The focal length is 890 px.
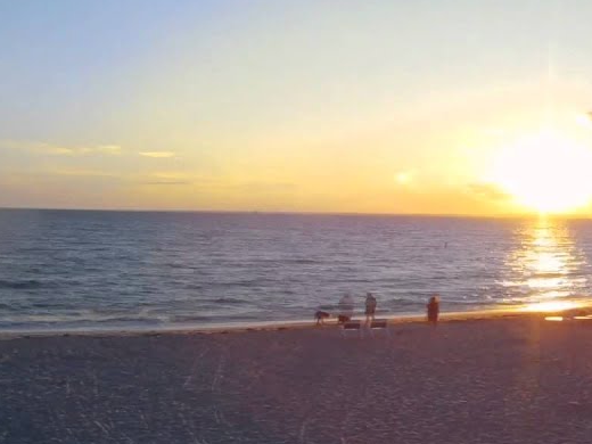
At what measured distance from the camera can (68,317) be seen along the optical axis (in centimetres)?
3359

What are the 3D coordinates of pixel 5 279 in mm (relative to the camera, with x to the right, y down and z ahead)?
(-14973, 2962, 46275)

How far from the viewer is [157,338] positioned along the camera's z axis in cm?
2388

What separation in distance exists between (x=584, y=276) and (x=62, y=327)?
39818 mm

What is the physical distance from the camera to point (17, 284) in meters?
44.5

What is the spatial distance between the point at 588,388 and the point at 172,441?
351 inches

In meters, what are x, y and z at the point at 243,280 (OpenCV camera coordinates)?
(-2.97, 3.32, 50.38)

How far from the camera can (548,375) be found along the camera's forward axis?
19.5m

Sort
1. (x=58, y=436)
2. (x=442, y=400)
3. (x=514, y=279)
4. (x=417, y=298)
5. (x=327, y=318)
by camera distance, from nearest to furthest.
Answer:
(x=58, y=436), (x=442, y=400), (x=327, y=318), (x=417, y=298), (x=514, y=279)

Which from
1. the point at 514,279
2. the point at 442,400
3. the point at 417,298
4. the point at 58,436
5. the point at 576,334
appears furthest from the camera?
the point at 514,279

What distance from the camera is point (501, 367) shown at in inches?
800

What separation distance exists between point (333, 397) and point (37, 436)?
564 cm

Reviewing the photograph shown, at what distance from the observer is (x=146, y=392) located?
1740cm

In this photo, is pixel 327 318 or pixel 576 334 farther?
pixel 327 318

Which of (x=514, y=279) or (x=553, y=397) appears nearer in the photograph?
(x=553, y=397)

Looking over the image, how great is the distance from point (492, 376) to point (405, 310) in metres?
17.7

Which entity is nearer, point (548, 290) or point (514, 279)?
point (548, 290)

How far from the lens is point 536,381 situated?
1874 cm

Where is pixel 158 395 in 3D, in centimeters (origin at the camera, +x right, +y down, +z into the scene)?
(-261, 332, 1713)

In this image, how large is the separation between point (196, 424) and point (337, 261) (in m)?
54.2

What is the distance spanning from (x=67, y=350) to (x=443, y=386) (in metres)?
9.28

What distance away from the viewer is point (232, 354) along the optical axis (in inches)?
855

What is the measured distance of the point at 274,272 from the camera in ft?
186
